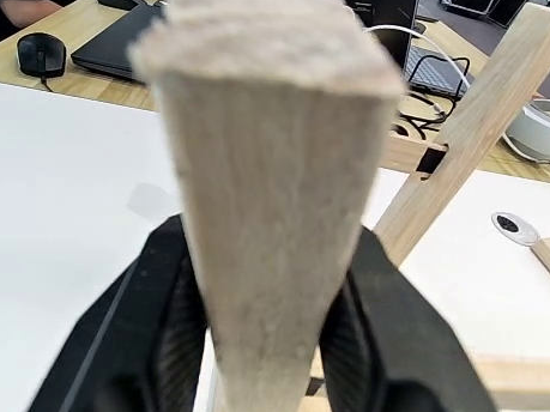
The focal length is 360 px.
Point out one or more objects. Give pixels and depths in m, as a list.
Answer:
- leg [266,150]: 0.050 m

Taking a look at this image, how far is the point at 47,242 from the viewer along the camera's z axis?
0.941 ft

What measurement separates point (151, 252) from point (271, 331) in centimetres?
2.8

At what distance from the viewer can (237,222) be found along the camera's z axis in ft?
0.180

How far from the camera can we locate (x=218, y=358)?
7.9 centimetres

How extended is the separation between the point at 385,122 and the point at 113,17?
0.856 m

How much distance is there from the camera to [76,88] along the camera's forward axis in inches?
19.34

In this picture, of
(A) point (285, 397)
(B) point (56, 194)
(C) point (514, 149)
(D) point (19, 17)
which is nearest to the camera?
(A) point (285, 397)

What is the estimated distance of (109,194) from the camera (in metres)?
0.343

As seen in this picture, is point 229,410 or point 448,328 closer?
point 448,328

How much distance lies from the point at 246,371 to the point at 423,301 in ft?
0.138

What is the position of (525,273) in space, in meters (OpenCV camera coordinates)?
(0.268, 0.073, 0.399)

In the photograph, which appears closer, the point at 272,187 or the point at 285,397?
the point at 272,187

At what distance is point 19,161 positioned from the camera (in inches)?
13.73

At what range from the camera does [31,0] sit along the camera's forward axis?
84.3cm

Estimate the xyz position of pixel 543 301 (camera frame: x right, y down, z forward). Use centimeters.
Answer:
(26.8, 9.5, 37.3)

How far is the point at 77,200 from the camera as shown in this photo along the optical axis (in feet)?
1.076
